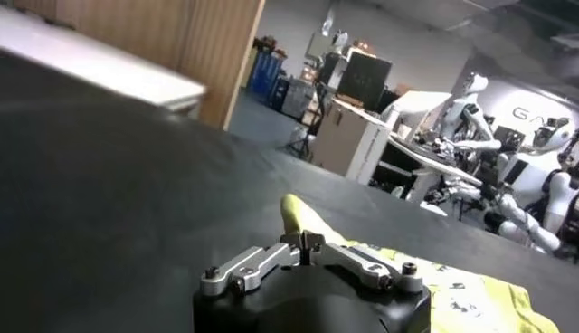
Query: Depth reading at the point at x=404, y=40 (metres)? Roughly is fine.
Result: Close to 6.5 meters.
Query: Give me the range from the camera to the point at x=51, y=276. Answer in metres. Roughly is fine.
Result: Looks like 0.2 meters.
Query: the point at x=511, y=223 vs the point at x=274, y=41, which is further away
Result: The point at x=274, y=41 is further away.
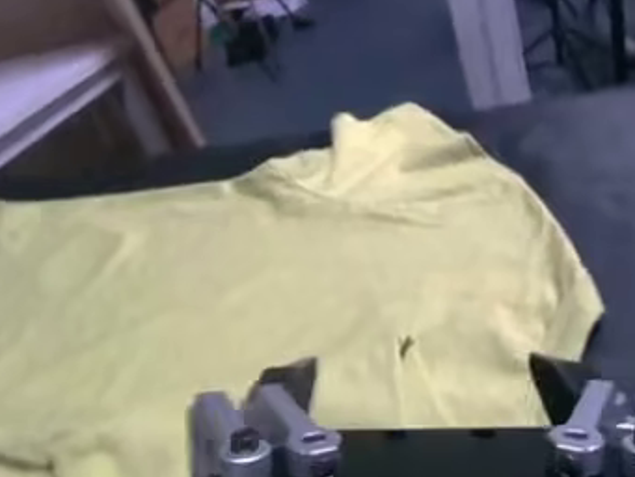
Query: Depth reading at the point at x=229, y=135 (metres)? Roughly is fine.
Result: Close to 2.9 meters.
Query: Give me the range from the camera to the point at x=10, y=25. Answer in metres. Roughly is fine.
Result: Looks like 1.6 meters.
Query: the point at x=319, y=17 vs the point at x=4, y=30, which is further away
Result: The point at x=319, y=17 is further away.
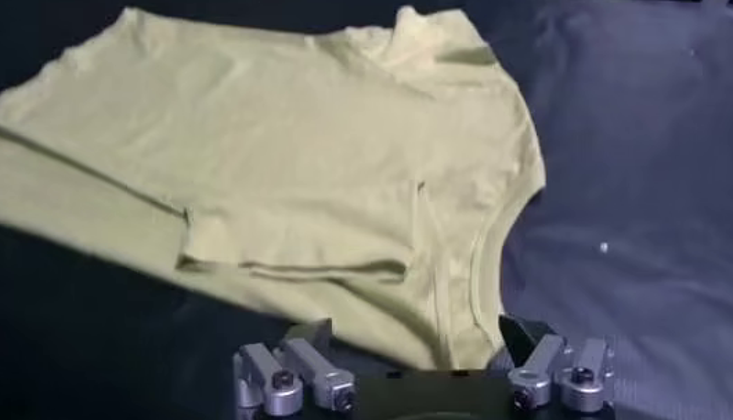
Query: Depth reading at the point at x=231, y=107 (metres)? Roughly is fine.
Result: Close to 0.5 meters.
Query: Give me the range from the camera to the point at x=495, y=195. Answer in metres. Roughly is fine.
Result: Looks like 0.4 meters.
Query: the point at x=606, y=35 vs the point at x=82, y=330, which is further away
Result: The point at x=606, y=35 is further away.
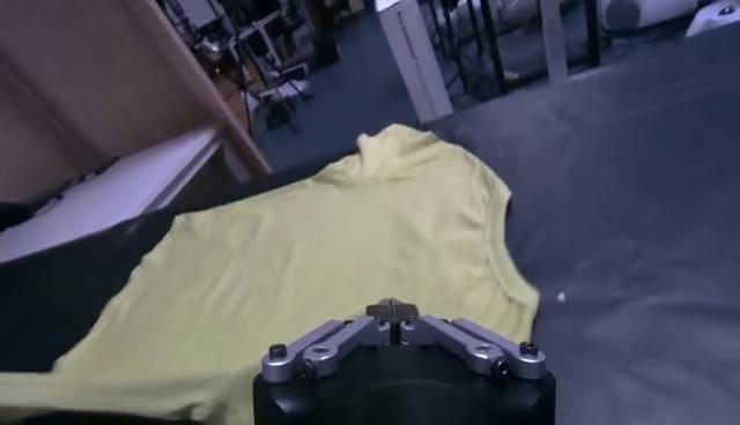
Query: Depth reading at the point at x=172, y=68 (metres)? Roughly is fine.
Result: Close to 1.5 meters.
Query: Give me the range from the camera to the point at x=657, y=43. Answer in metres. Roughly is fine.
Result: Looks like 2.1 meters.
Query: the point at x=434, y=155 vs the point at x=49, y=157, which is further away
Result: The point at x=49, y=157 is further away.
